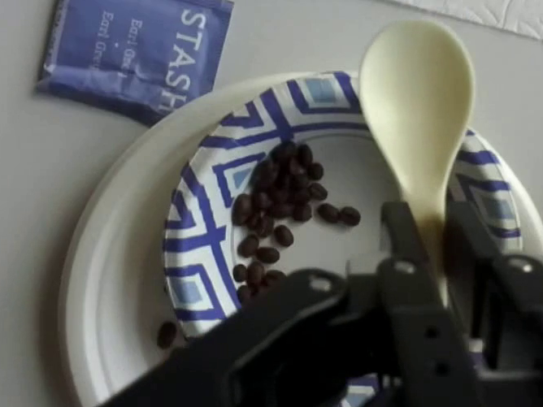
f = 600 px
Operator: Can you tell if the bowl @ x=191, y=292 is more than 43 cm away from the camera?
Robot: No.
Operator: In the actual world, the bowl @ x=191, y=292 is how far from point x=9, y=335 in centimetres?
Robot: 10.1
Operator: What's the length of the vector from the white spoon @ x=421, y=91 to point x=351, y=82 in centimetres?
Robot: 5.8
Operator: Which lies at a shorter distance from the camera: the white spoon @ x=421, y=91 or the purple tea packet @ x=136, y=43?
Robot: white spoon
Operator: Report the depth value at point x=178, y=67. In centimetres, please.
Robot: 27.3
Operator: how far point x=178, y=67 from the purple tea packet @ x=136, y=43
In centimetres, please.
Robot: 2.1
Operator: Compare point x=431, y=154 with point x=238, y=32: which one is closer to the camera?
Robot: point x=431, y=154
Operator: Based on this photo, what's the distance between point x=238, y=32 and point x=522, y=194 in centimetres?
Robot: 14.7
